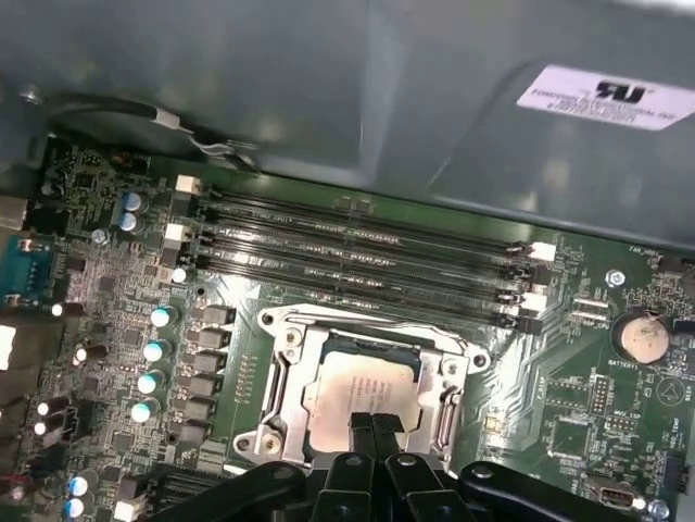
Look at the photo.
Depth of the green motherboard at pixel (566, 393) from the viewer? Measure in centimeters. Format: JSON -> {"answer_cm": 18.9}
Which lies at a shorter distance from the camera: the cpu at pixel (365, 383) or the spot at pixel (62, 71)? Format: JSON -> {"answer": "spot at pixel (62, 71)"}
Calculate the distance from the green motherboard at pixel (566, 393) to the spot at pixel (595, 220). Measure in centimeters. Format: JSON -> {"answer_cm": 7.6}
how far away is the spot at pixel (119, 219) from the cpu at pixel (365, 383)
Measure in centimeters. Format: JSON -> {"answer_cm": 12.8}
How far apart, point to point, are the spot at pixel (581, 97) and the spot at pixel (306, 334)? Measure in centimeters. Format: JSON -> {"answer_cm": 13.7}
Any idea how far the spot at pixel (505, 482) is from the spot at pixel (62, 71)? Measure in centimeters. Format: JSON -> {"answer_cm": 16.5}
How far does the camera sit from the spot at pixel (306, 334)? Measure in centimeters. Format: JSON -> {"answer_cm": 18.7}
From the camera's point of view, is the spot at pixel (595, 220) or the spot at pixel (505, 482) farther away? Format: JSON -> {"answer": "spot at pixel (595, 220)"}
